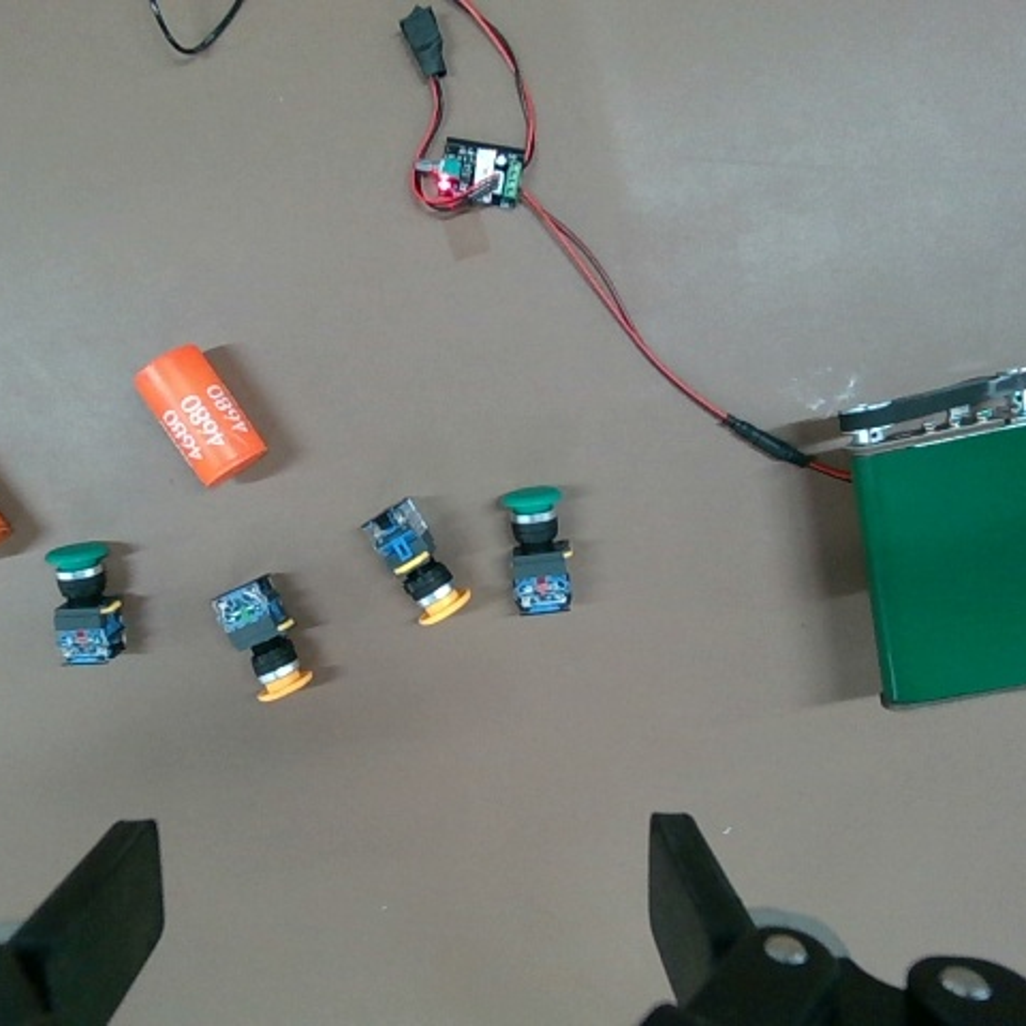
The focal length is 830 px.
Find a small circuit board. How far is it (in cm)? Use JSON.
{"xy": [486, 169], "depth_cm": 50.0}
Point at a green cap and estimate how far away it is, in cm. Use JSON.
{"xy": [533, 501], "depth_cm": 51.5}
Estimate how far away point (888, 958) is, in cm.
57.9
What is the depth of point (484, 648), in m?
0.56
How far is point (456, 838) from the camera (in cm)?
58.5
